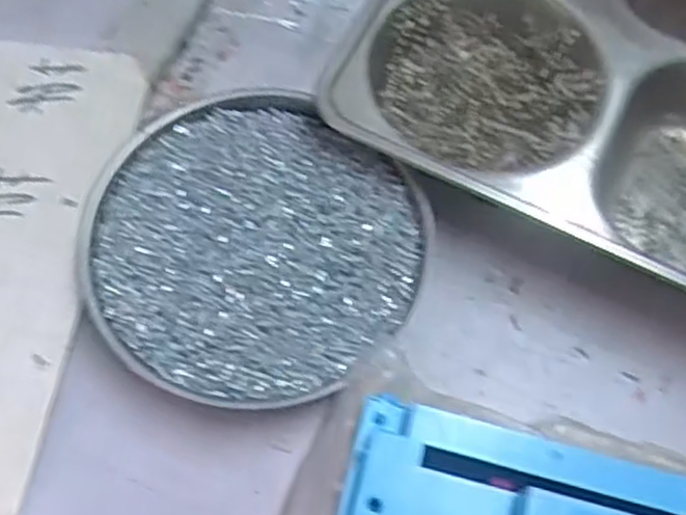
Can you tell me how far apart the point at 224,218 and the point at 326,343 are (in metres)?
0.068

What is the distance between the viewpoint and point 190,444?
0.301m

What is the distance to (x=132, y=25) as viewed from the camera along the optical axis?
37.9cm

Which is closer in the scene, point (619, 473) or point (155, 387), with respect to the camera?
point (619, 473)

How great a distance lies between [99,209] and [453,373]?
159 mm

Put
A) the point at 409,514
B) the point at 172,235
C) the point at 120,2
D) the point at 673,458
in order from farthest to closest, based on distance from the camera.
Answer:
the point at 120,2, the point at 172,235, the point at 673,458, the point at 409,514

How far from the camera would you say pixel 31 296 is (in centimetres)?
32.0

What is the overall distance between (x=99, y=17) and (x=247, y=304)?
0.169 m

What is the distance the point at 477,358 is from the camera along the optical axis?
325 mm

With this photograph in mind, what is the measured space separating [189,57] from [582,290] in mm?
209

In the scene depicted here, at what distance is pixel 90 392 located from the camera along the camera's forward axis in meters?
0.307

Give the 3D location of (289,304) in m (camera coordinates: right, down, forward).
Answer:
(-0.022, 0.019, 0.317)

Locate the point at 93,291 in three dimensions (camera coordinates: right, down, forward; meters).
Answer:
(-0.097, 0.013, 0.309)

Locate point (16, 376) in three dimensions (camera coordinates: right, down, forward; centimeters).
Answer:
(-12.7, 4.6, 30.7)

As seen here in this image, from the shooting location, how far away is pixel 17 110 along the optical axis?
35.9cm

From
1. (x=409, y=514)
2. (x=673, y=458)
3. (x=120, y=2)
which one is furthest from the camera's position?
(x=120, y=2)

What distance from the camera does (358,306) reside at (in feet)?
1.033

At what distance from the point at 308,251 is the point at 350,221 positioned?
21mm

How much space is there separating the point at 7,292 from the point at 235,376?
102 mm

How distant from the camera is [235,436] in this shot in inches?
11.90

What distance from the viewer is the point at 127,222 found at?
324 millimetres

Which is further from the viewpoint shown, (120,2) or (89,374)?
(120,2)

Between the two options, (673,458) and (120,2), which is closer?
(673,458)
